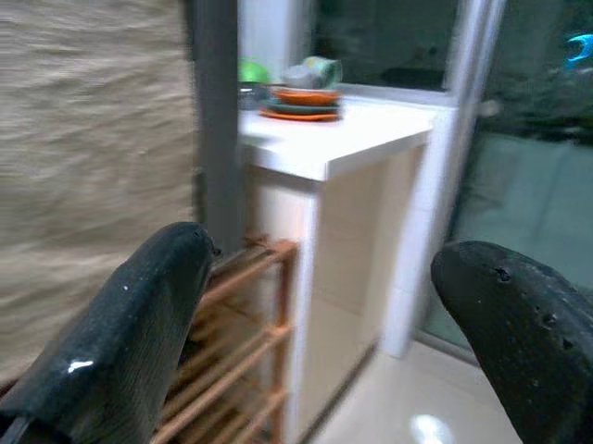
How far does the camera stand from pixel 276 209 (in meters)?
0.661

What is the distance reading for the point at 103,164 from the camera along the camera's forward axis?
1.123 feet

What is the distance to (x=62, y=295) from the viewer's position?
0.341m

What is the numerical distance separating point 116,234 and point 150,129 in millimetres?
110

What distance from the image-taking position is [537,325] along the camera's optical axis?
65 mm

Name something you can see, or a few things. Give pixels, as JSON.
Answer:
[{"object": "white counter", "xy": [343, 138]}]

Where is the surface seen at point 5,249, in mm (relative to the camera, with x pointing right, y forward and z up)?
(-232, 297, -27)

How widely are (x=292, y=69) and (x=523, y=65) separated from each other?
1.880 feet

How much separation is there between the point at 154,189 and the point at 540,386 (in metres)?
0.386

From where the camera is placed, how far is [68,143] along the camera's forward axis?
1.031 feet

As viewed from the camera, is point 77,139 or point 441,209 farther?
point 441,209

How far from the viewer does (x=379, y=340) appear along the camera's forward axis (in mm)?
1184

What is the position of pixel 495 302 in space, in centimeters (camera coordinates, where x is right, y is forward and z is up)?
(4.0, 7.6, -1.8)

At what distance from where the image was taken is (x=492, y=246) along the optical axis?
0.083m

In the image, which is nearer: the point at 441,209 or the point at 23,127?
the point at 23,127

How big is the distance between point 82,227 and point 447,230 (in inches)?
39.39

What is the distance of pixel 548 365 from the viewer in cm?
6.4

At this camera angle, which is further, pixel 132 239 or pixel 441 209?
pixel 441 209
